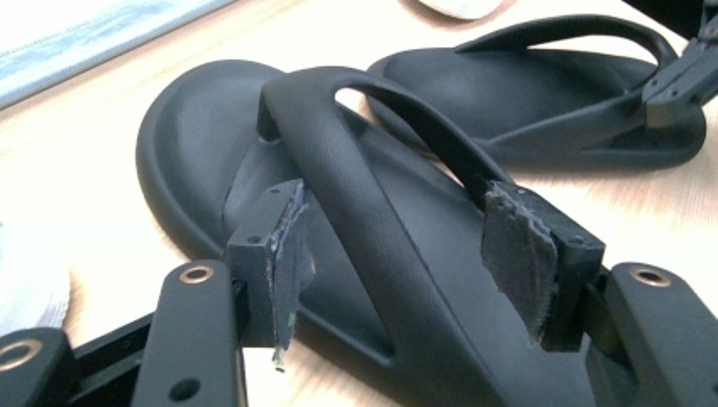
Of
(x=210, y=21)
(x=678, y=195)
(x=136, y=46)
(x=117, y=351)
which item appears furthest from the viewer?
(x=678, y=195)

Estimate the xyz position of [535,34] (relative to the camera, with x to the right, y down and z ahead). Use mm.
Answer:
(129, -124, 267)

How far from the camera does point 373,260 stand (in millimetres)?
132

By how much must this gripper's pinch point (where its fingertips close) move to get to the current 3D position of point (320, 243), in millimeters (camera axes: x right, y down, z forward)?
(-26, 15, 44)

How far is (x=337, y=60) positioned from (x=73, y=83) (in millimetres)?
154

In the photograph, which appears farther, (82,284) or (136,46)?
(136,46)

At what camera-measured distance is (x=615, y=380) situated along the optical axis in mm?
63

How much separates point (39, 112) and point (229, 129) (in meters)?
0.095

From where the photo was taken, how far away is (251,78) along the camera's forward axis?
202 millimetres

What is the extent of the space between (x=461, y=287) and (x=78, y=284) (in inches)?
6.35

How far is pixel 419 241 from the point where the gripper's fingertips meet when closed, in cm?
6.5

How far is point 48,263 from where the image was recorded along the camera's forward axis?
0.486 ft

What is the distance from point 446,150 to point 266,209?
11.4 cm

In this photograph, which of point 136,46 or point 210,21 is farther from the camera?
point 210,21

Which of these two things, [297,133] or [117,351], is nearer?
[117,351]

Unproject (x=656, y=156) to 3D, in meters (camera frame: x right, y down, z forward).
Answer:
(0.208, -0.033, 0.255)

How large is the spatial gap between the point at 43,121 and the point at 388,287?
18.8 centimetres

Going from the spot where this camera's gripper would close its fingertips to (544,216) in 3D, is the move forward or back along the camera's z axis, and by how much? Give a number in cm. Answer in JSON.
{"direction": "back", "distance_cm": 2.8}

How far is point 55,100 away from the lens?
18.8cm

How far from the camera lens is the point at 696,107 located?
7.53 inches

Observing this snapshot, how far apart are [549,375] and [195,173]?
0.174 meters

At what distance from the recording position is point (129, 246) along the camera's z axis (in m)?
0.161

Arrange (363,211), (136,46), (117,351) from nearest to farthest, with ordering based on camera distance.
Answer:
(117,351)
(363,211)
(136,46)

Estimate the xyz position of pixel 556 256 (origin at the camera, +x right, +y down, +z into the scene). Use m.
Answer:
(0.040, 0.011, 0.074)

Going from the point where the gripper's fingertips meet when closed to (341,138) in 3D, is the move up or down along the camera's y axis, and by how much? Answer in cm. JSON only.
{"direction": "up", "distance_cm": 2.7}

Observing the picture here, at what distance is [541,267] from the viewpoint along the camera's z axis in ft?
0.261

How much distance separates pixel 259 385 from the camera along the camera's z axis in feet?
0.481
